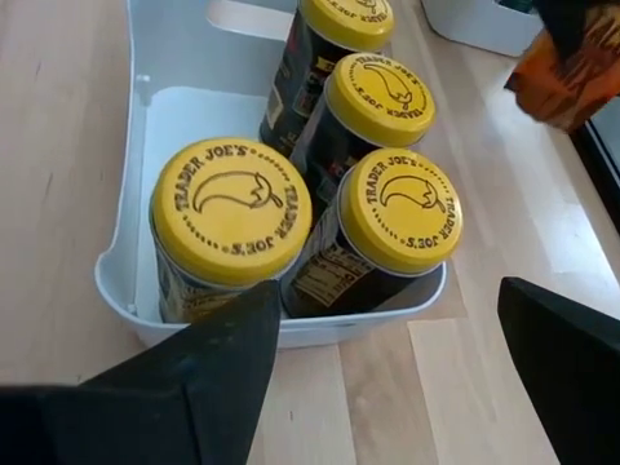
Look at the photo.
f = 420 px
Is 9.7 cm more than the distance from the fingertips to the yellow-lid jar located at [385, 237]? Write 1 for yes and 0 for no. 1
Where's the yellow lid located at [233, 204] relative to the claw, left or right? Left, I think.
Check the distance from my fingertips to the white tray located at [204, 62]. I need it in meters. Distance is 0.228 m.
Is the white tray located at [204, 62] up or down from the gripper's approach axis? You'd move up.
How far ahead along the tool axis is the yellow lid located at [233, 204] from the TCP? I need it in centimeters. The yellow lid located at [233, 204]: 2.8 cm.
